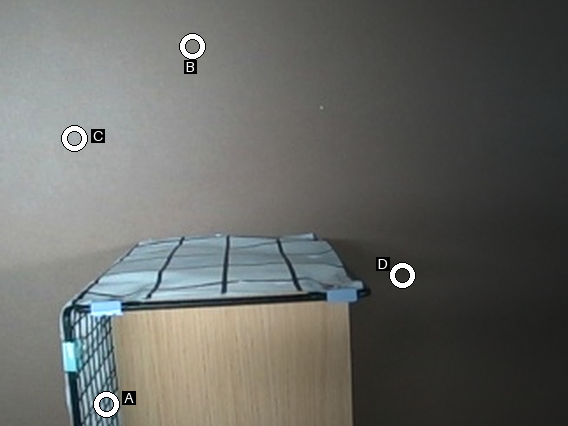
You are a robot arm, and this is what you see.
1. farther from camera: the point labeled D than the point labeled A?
yes
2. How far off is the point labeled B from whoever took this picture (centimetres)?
around 56 cm
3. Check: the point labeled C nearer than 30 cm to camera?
no
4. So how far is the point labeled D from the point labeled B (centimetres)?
around 25 cm
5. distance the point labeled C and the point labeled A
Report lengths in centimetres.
around 25 cm
